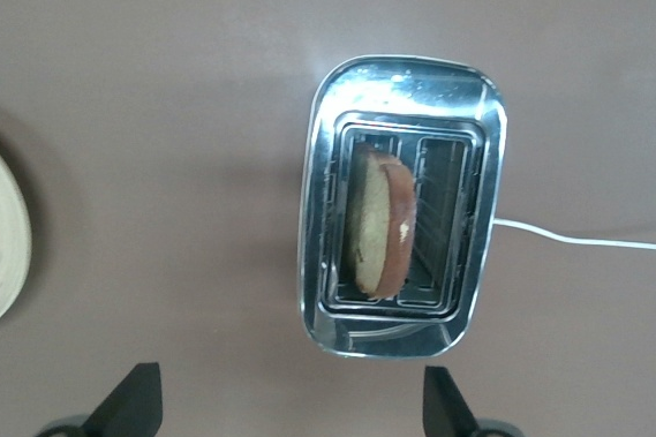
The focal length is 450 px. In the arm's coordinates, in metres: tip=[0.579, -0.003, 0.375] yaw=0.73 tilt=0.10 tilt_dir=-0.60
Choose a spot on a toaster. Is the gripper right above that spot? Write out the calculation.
Toaster: at (445, 104)
Spot straight below the gripper: (304, 235)
Gap right in the image ≈ 0.108 m
Gap up in the image ≈ 0.101 m
Image right, in the arm's axes = (cos(yaw), sin(yaw)) = (cos(0.73), sin(0.73)) = (0.745, 0.667)
Image up, in the arm's axes = (-sin(yaw), cos(yaw)) = (-0.667, 0.745)
Move = gap right × image right + gap up × image up = 0.108 × (0.745, 0.667) + 0.101 × (-0.667, 0.745) = (0.013, 0.147) m
Target = tip + move = (0.579, -0.003) + (0.013, 0.147) = (0.592, 0.144) m
Distance to move = √(0.013² + 0.147²) = 0.148 m
Lined up (within 0.02 m)? 0.148 ≥ 0.02, so no
